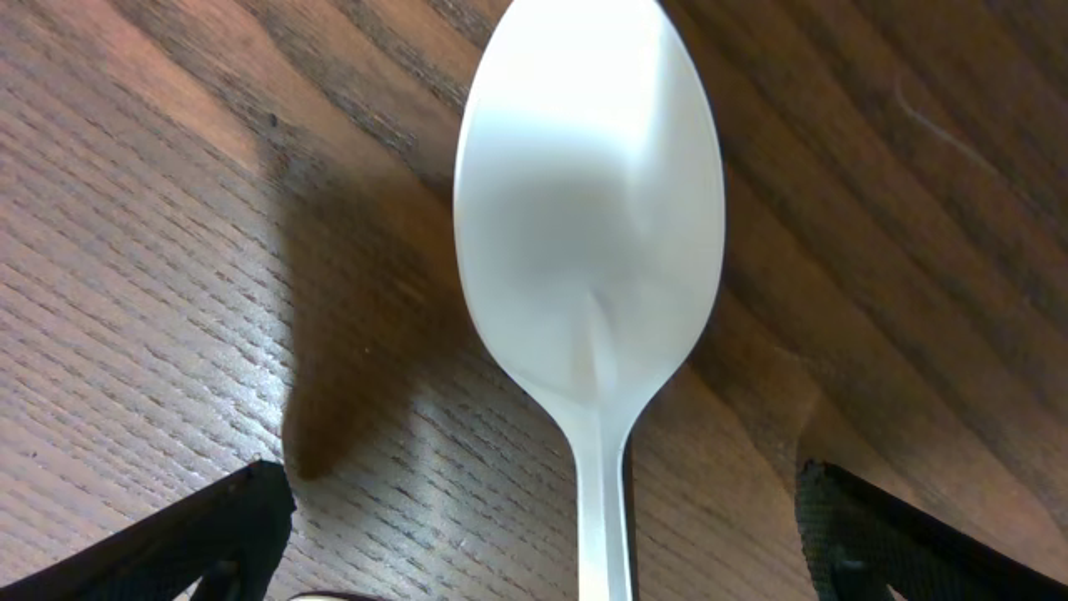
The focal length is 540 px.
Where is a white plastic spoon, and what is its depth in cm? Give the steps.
Position in the image: (594, 217)
Opposite edges: (466, 300), (715, 300)
Span in the image = 715 - 466 = 249 px
True span ≈ 3.7 cm
Distance = focal length × true span / span in the image = 540 × 3.7 / 249 = 8.0 cm
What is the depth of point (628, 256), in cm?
8.0
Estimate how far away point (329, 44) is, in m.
0.079
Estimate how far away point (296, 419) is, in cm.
9.7
